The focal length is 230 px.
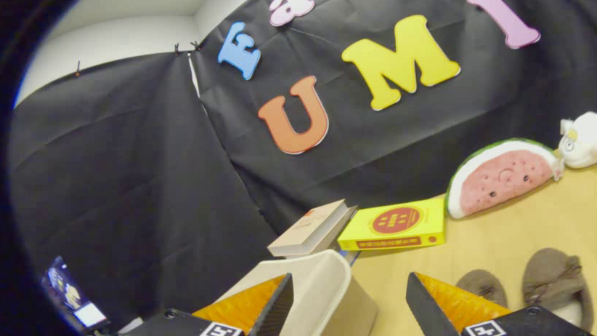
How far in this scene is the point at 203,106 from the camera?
1361mm

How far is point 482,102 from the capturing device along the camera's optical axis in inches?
23.06

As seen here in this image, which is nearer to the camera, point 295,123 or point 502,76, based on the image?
point 502,76

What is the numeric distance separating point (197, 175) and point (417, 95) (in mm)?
1096

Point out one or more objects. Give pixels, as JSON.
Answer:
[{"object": "cream storage box", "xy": [321, 327]}]

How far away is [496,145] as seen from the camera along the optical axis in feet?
1.354

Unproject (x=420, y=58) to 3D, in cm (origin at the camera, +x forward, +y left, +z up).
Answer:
(66.7, -40.6, 46.0)

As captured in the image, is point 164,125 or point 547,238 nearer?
point 547,238

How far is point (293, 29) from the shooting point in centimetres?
93.6

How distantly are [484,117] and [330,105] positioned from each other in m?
0.601

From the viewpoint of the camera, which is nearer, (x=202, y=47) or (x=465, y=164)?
(x=465, y=164)

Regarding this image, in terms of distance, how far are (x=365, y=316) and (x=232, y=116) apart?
1.218 metres

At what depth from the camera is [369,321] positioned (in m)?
0.273

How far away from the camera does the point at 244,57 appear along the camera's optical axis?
1.166m

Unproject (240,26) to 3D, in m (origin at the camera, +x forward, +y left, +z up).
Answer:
(1.137, 0.421, 0.961)

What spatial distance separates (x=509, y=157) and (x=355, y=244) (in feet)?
1.468

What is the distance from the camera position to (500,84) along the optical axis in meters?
0.525

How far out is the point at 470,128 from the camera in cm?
63.2
